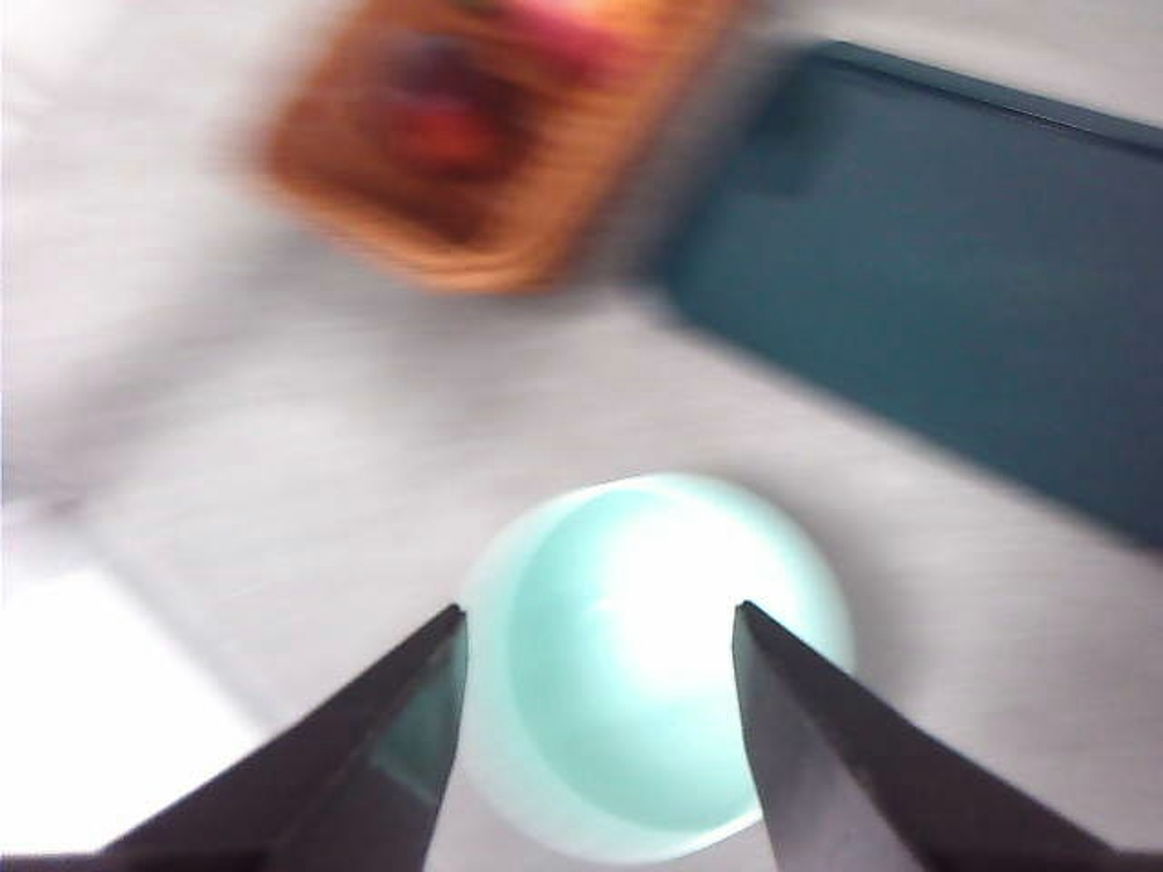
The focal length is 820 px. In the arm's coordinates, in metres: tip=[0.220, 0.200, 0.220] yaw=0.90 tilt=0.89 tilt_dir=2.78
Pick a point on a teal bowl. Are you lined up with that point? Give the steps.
Teal bowl: pixel (604, 736)
Spot straight below the gripper: (795, 754)
Offset right in the image ≈ -0.070 m
Offset up in the image ≈ 0.008 m
Image right, in the arm's axes = (cos(yaw), sin(yaw)) = (cos(0.90), sin(0.90)) = (0.622, 0.783)
Image up, in the arm's axes = (-sin(yaw), cos(yaw)) = (-0.783, 0.622)
Move = offset right × image right + offset up × image up = -0.070 × (0.622, 0.783) + 0.008 × (-0.783, 0.622) = (-0.050, -0.050) m
Target = tip + move = (0.220, 0.200) + (-0.050, -0.050) = (0.170, 0.150) m
Distance to move = √((-0.050)² + (-0.050)²) = 0.071 m
Lined up (within 0.02 m)? 0.071 ≥ 0.02, so no
